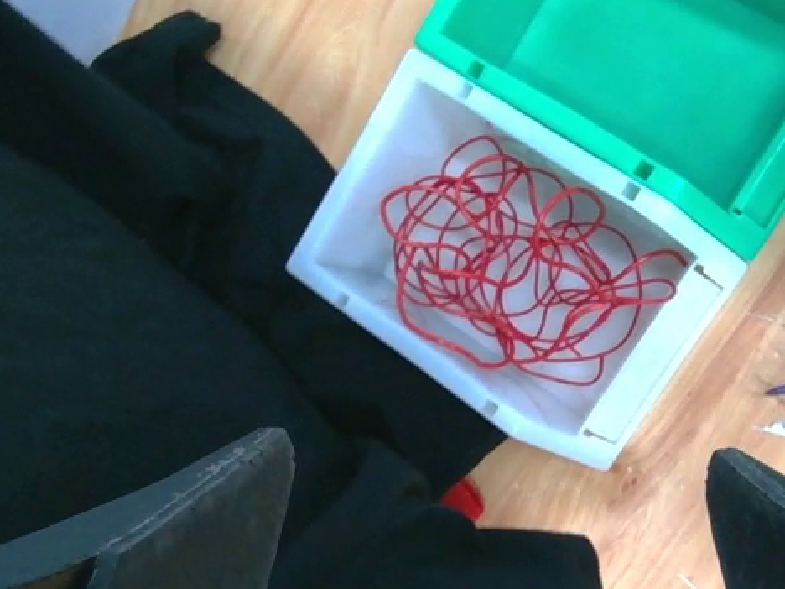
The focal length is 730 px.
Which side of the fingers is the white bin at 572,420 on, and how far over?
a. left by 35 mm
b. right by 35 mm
b.

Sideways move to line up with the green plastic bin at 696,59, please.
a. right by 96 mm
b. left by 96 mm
a.

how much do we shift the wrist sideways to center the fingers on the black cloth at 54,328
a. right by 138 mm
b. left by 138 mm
b.

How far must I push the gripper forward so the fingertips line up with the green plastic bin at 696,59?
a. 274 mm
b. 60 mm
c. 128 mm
a.

